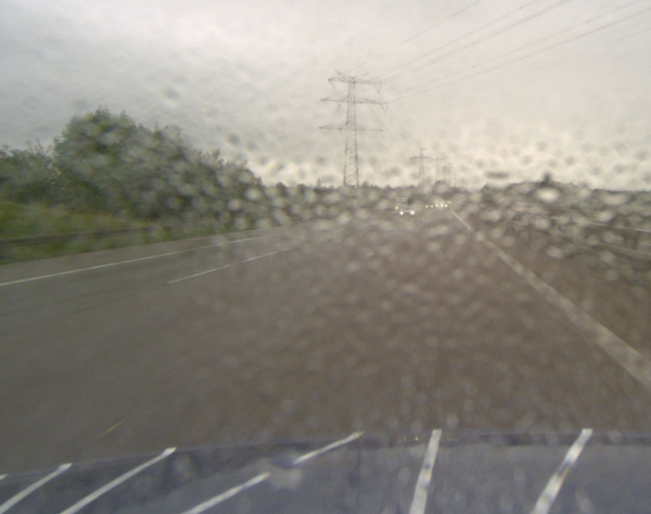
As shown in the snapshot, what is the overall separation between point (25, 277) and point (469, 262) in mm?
12100

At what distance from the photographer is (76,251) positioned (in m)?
20.4

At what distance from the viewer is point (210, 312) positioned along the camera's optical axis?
8.09 m

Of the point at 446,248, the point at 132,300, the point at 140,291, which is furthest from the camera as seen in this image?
the point at 446,248

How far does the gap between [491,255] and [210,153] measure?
113 ft

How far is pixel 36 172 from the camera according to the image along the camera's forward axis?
107 feet

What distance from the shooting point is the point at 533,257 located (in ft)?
39.7

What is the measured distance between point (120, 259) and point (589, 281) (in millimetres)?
15377

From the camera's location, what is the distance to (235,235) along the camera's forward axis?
95.3 feet

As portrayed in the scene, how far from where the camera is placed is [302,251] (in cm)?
1727

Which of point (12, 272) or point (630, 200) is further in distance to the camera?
point (630, 200)

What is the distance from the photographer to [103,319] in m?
8.15

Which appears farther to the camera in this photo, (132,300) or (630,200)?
(630,200)

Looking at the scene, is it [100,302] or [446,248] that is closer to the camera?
[100,302]

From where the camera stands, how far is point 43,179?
1347 inches

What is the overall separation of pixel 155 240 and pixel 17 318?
15808 mm

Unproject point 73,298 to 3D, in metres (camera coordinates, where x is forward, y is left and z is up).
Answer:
(10.60, 4.72, -0.72)

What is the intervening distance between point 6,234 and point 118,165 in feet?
42.4

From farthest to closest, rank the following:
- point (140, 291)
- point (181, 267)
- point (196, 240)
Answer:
point (196, 240), point (181, 267), point (140, 291)

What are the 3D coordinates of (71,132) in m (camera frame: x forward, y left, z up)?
(38.36, 18.02, 9.60)

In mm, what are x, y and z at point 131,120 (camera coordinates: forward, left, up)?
(41358, 15280, 11579)

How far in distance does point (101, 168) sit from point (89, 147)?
4558 mm

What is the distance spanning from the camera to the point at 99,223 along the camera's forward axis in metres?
27.2
